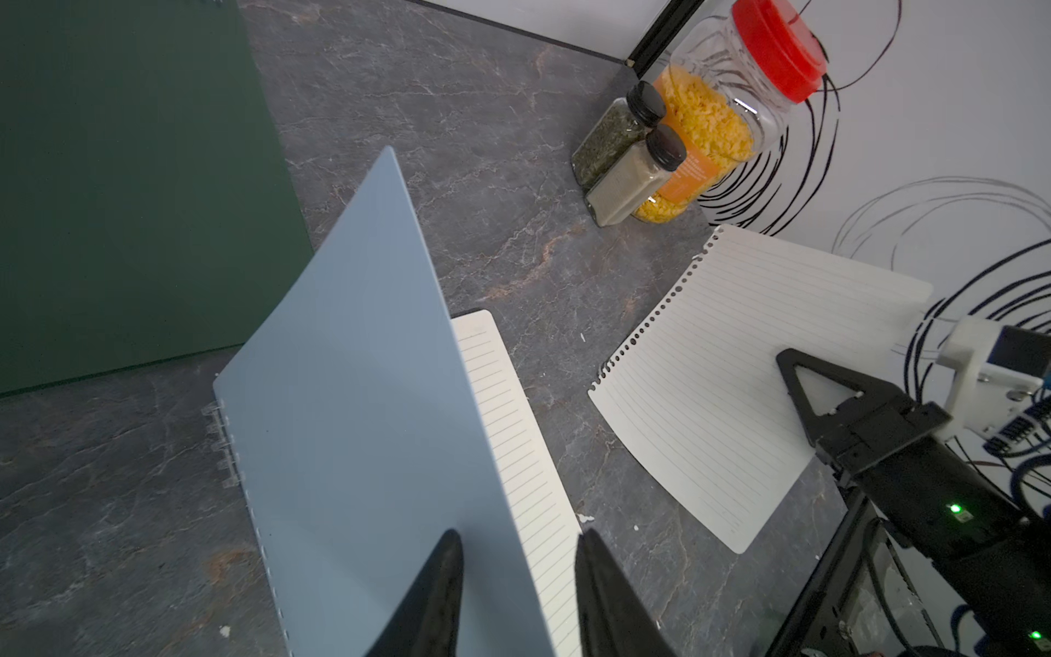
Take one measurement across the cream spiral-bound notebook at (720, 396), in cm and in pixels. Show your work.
True span ≈ 26.0 cm
Opposite edges: (656, 480), (829, 254)
Span in the image = sqrt((829 - 656)^2 + (480 - 254)^2) = 285 px
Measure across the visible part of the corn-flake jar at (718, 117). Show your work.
True span ≈ 13.2 cm
Opposite edges: (672, 56), (749, 159)
Span in the image = sqrt((749 - 672)^2 + (159 - 56)^2) = 129 px
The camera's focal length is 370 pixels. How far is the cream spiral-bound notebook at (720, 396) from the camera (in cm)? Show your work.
Distance = focal length * true span / span in the image = 370 * 26.0 / 285 = 33.8 cm
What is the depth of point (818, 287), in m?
0.342
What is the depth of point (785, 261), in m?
0.370
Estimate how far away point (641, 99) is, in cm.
36.1
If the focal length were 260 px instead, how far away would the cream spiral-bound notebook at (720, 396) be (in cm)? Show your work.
Distance = focal length * true span / span in the image = 260 * 26.0 / 285 = 23.7 cm
